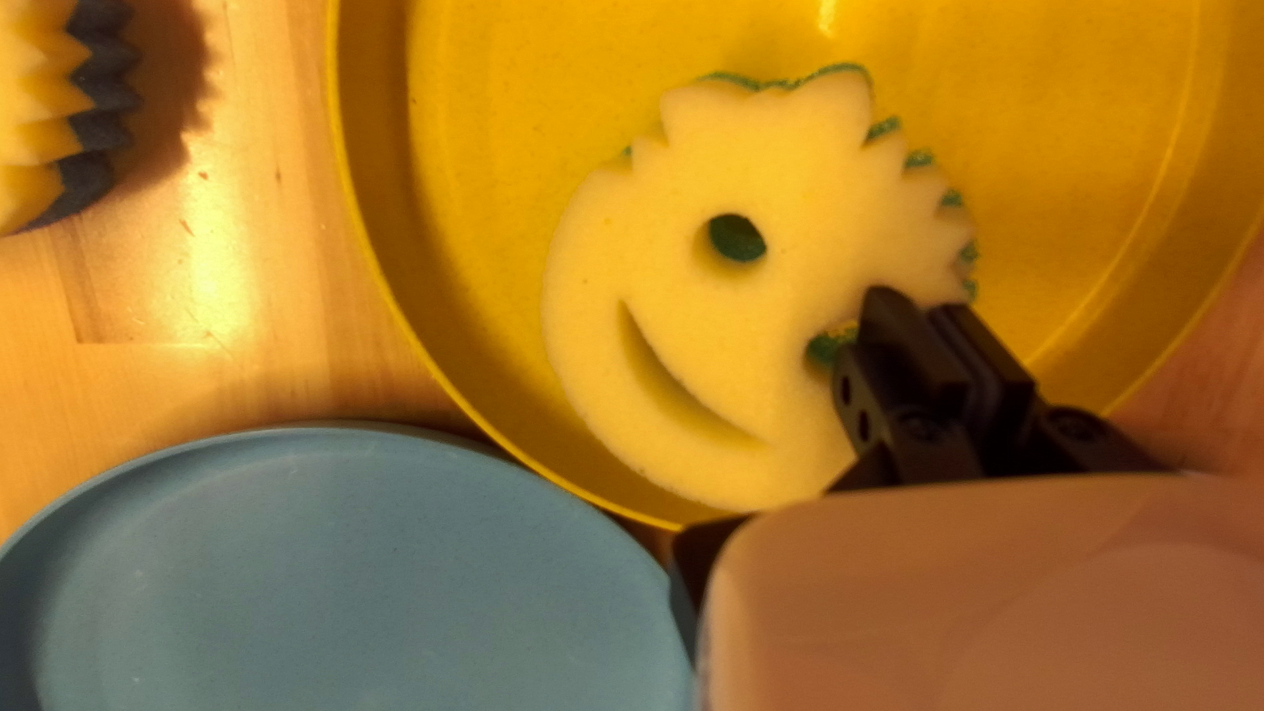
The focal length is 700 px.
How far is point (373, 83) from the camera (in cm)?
16.7
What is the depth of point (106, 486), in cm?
20.1
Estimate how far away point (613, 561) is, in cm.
24.6
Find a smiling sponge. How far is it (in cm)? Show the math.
Pixel: (712, 318)
Endpoints: (604, 444), (896, 128)
Size in pixels = √((896 - 604)² + (444 - 128)²) = 430 px
Physical size ≈ 9.4 cm
Depth = focal length · physical size / size in pixels = 700 · 9.4 / 430 = 15.3 cm
